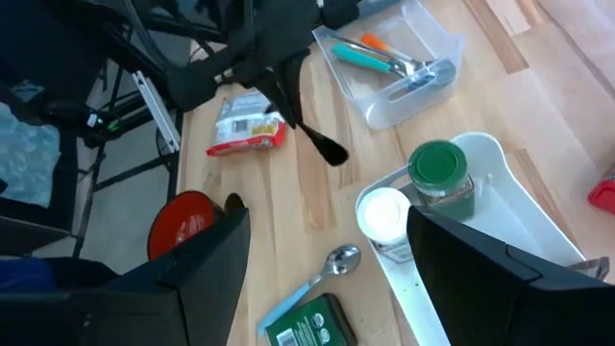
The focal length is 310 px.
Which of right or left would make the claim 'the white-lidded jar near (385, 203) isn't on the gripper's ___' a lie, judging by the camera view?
Right

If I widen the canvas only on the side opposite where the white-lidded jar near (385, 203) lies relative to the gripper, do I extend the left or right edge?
Left

